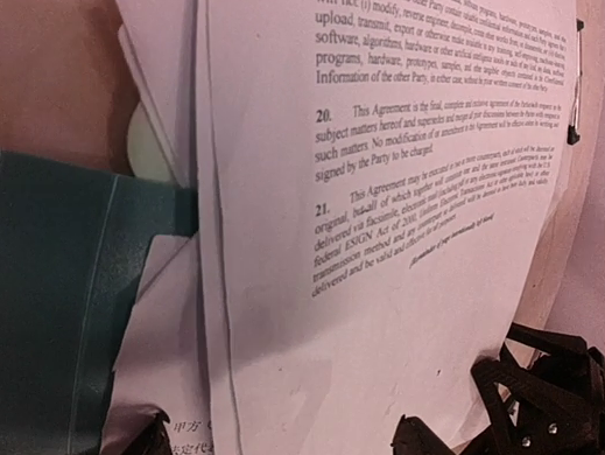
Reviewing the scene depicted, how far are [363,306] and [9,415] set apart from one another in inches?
3.98

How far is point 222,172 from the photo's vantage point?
76 millimetres

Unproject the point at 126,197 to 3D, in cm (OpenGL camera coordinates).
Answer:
(-3.0, 0.5, -6.6)

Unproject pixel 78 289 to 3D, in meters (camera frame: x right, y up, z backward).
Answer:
(-0.039, -0.011, -0.065)

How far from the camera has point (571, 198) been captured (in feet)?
1.221

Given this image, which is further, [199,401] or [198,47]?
[199,401]

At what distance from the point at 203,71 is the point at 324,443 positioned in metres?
0.135

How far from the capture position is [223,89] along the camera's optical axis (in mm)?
71

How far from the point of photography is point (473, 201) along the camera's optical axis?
0.162 m

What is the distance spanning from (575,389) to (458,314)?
118 millimetres

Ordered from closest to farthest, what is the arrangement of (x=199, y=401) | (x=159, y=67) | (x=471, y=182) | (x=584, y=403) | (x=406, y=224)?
(x=159, y=67) < (x=199, y=401) < (x=406, y=224) < (x=471, y=182) < (x=584, y=403)

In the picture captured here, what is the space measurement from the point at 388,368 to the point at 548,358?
0.167 m

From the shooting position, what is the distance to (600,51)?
0.353 m

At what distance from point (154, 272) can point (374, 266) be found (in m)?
0.070

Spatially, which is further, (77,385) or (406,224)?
(406,224)

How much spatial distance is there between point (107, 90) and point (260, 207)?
0.039 meters

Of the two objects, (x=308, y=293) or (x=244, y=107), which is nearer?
(x=244, y=107)

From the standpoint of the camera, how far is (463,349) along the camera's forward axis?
210 millimetres

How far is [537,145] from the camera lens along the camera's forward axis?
0.658ft

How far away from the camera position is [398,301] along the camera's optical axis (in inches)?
5.55

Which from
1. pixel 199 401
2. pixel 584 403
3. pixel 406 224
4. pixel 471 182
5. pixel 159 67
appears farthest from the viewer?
pixel 584 403

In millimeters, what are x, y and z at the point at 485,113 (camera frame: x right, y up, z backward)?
(73, 45, -149)

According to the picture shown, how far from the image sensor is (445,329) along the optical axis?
0.599ft
